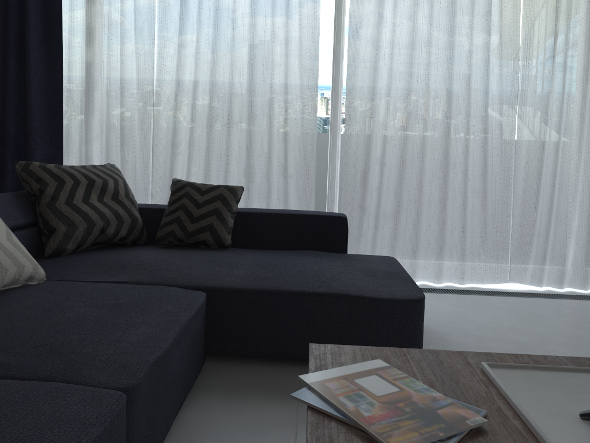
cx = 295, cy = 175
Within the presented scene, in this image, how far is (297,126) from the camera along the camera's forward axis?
11.3 ft

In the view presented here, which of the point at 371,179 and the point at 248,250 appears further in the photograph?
the point at 371,179

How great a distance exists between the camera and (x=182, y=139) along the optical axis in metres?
3.46

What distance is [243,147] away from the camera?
136 inches

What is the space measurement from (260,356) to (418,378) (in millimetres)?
982

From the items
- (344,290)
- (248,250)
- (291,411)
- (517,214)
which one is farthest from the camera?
(517,214)

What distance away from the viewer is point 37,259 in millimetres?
2282

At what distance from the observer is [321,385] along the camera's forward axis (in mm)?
1027

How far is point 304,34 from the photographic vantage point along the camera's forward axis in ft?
11.1

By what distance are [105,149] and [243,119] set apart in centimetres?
96

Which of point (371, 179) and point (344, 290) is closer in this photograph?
point (344, 290)

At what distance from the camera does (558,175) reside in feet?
10.9

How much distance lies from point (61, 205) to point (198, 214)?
651mm

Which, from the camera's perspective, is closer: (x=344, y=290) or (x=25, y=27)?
(x=344, y=290)

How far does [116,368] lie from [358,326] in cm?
100

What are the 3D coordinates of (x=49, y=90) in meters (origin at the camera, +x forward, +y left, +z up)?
(3.42, 1.65, 0.58)

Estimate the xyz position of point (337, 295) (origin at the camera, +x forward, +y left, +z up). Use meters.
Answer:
(1.94, -0.16, -0.45)

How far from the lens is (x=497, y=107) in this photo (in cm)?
331

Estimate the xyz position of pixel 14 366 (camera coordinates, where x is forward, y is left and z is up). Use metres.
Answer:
(1.17, 0.65, -0.44)

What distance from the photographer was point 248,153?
11.1 feet

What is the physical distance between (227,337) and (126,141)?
1.92 m

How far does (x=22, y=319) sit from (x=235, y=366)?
82 cm

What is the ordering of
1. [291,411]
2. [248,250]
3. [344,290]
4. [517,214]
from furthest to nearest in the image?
[517,214] > [248,250] > [344,290] > [291,411]
